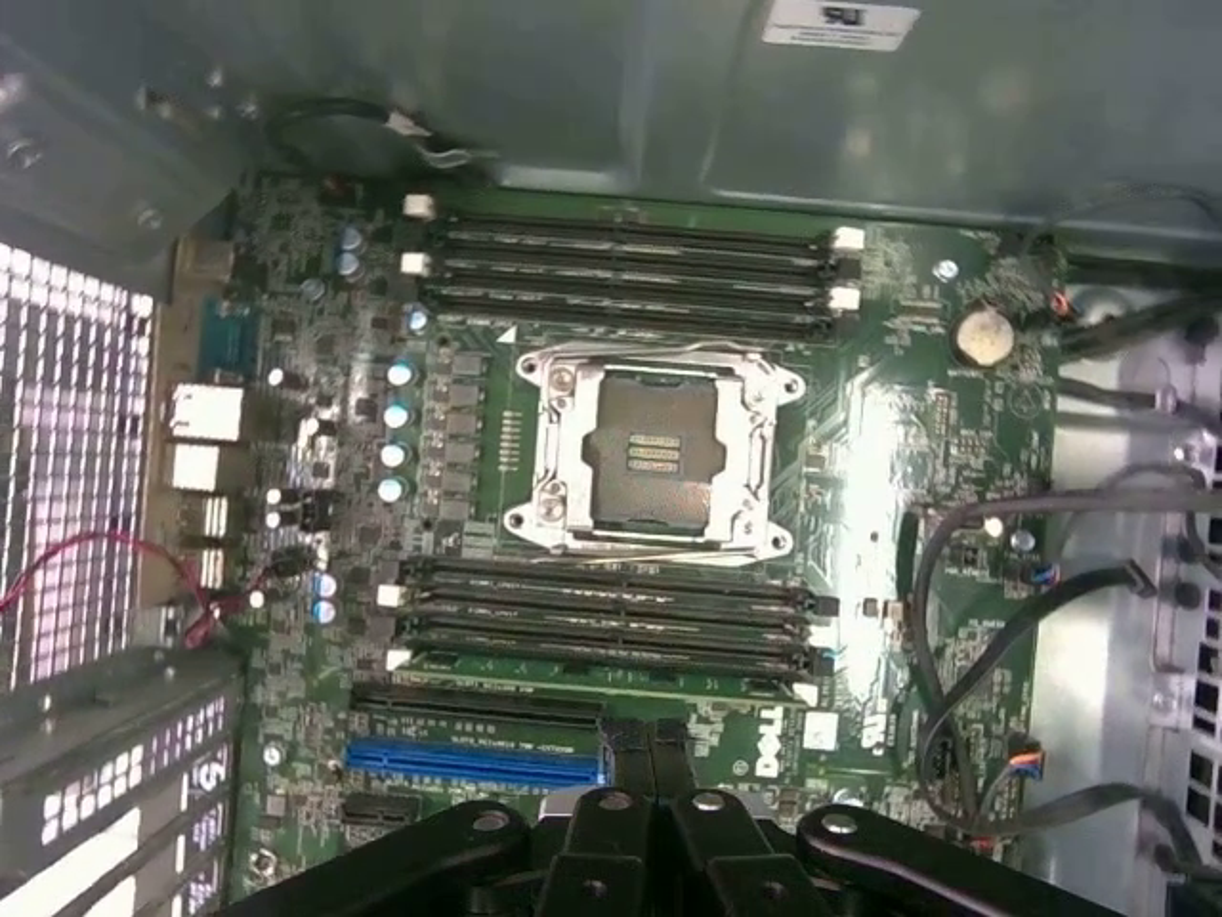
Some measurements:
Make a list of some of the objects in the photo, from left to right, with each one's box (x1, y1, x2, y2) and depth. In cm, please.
1. green computer motherboard: [200, 176, 1056, 896], 26.8 cm
2. black cable: [265, 97, 390, 174], 22.3 cm
3. black RAM slot: [342, 793, 422, 829], 27.0 cm
4. blue PCIe slot: [346, 737, 603, 789], 26.5 cm
5. black PCIe slot: [349, 682, 603, 730], 26.4 cm
6. black PCIe slot: [399, 629, 811, 682], 27.0 cm
7. black PCIe slot: [401, 556, 836, 615], 26.7 cm
8. black PCIe slot: [409, 606, 806, 657], 26.7 cm
9. black PCIe slot: [416, 583, 810, 634], 26.9 cm
10. black PCIe slot: [428, 288, 834, 340], 27.0 cm
11. black PCIe slot: [432, 237, 836, 292], 26.8 cm
12. black PCIe slot: [432, 258, 827, 309], 27.0 cm
13. silver CPU socket: [504, 344, 806, 565], 26.9 cm
14. black cable: [907, 489, 1222, 831], 22.1 cm
15. black cable: [1058, 376, 1222, 441], 28.3 cm
16. black cable: [1060, 292, 1222, 363], 27.9 cm

